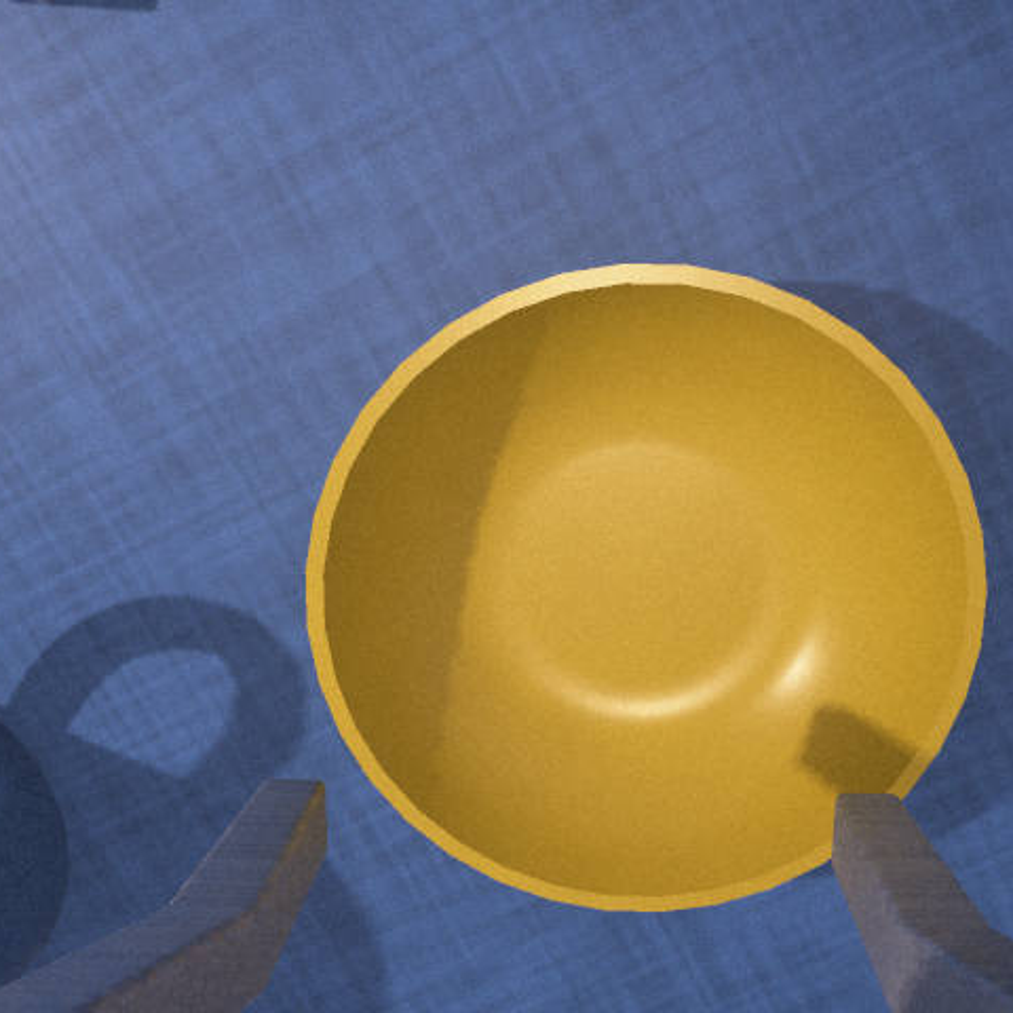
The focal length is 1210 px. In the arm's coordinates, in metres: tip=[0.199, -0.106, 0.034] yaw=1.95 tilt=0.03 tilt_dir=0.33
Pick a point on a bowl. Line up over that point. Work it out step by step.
Bowl: pixel (644, 585)
Where the gripper would land: (584, 597)
Offset right in the picture ≈ 0.012 m
Offset up in the picture ≈ 0.003 m
Picture right, in the arm's axes = (cos(yaw), sin(yaw)) = (cos(1.95), sin(1.95)) = (-0.370, 0.929)
Picture up, in the arm's axes = (-sin(yaw), cos(yaw)) = (-0.929, -0.370)
Move = offset right × picture right + offset up × picture up = 0.012 × (-0.370, 0.929) + 0.003 × (-0.929, -0.370) = (-0.007, 0.010) m
Goal = tip + move = (0.199, -0.106) + (-0.007, 0.010) = (0.192, -0.096) m
Distance to move = √((-0.007)² + 0.010²) = 0.012 m
Lined up already (within 0.02 m)? 0.012 < 0.02, so yes
